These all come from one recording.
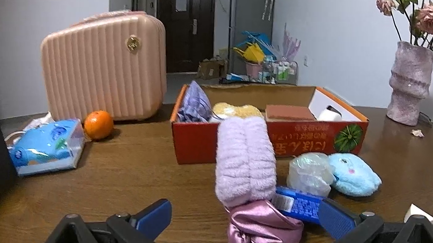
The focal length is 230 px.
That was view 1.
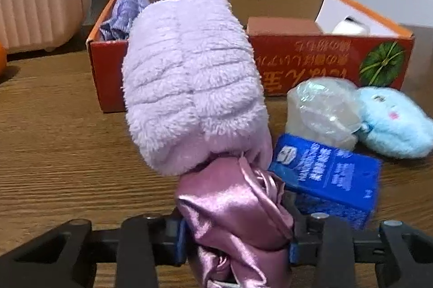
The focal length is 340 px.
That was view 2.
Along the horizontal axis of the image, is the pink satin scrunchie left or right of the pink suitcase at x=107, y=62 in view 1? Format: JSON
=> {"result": "right"}
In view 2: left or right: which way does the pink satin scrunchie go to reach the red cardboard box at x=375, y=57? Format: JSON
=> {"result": "right"}
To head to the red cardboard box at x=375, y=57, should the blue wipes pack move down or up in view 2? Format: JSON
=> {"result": "up"}
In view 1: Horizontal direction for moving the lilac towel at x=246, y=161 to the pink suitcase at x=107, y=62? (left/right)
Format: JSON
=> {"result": "left"}
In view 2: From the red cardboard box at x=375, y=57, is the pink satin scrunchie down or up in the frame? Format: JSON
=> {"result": "down"}
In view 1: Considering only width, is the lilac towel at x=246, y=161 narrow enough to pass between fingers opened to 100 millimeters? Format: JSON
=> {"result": true}
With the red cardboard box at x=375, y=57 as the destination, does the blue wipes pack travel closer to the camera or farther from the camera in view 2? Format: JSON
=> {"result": "farther"}
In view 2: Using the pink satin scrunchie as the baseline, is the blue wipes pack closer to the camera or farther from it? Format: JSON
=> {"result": "farther"}
